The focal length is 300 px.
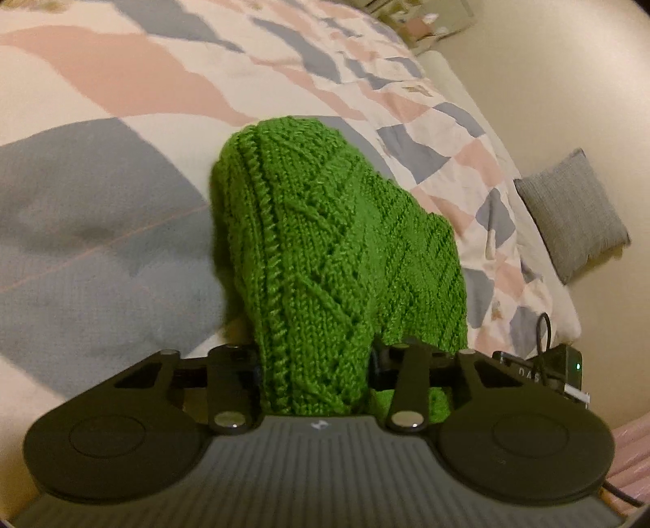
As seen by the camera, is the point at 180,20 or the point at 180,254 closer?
the point at 180,254

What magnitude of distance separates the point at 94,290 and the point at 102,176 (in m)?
0.050

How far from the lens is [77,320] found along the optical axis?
3.25 inches

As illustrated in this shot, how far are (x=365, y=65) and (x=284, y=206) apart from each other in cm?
74.9

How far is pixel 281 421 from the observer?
0.060 metres

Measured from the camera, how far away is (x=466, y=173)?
0.565 m

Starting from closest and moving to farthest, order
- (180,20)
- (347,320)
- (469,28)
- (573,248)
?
1. (347,320)
2. (180,20)
3. (573,248)
4. (469,28)

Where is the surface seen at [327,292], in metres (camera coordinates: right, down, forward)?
(0.003, 0.012, 0.110)

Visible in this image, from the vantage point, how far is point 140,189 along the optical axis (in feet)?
0.389

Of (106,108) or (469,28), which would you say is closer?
(106,108)

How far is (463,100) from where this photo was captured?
1.102 m

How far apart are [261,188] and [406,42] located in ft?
6.168

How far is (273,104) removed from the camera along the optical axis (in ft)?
0.838

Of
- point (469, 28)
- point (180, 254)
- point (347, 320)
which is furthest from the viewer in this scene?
point (469, 28)

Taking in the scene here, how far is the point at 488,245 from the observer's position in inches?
21.11

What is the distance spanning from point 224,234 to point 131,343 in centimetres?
7.5

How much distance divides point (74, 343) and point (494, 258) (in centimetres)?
62.7

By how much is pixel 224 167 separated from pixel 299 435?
5.17 inches

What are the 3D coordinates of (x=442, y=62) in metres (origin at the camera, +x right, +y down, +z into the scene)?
(0.623, -0.992, 1.204)

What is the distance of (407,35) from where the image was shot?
1.389 meters

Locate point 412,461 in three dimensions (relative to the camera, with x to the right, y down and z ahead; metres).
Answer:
(0.018, 0.039, 0.047)

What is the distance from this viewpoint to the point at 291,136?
0.471 ft

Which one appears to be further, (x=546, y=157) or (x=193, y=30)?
(x=546, y=157)
